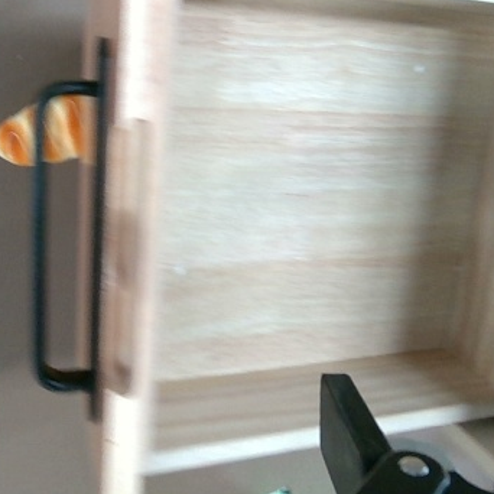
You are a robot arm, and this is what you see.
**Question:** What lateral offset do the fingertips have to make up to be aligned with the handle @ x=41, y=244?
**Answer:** 6.6 centimetres left, roughly.

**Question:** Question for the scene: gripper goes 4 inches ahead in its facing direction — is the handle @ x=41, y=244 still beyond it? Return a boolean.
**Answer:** True

